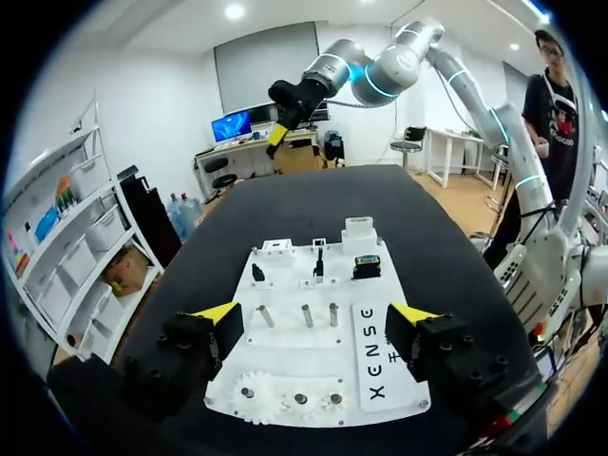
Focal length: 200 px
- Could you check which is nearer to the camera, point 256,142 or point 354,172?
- Point 354,172
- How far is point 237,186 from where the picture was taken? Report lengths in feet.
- About 2.6 feet
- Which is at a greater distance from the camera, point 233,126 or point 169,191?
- Point 233,126
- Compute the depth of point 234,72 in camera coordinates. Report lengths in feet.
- About 7.6 feet
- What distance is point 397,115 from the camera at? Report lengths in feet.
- About 8.1 feet
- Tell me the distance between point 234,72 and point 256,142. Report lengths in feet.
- About 5.1 feet
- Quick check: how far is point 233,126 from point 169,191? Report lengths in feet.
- About 4.6 feet
